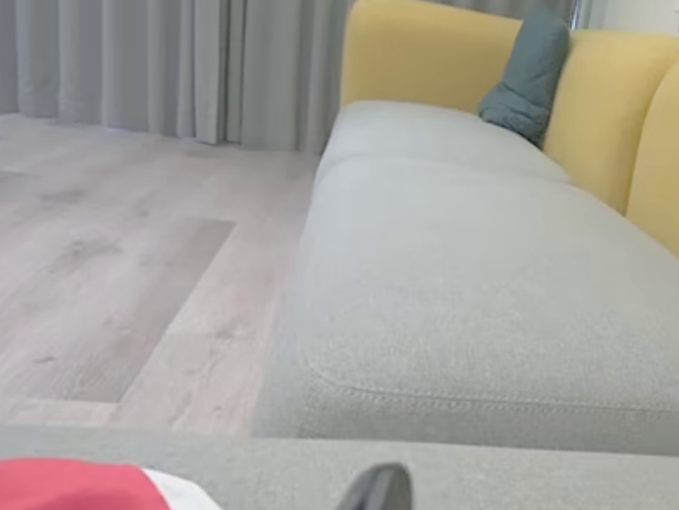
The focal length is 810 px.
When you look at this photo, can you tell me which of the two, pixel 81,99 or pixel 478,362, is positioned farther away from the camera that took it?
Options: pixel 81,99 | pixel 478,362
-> pixel 81,99
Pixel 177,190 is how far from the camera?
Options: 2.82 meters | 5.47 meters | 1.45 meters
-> 2.82 meters
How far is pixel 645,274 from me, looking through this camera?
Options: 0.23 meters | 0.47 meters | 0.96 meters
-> 0.96 meters
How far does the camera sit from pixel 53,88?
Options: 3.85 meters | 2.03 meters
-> 3.85 meters
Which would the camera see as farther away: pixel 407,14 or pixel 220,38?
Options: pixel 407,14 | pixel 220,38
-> pixel 220,38
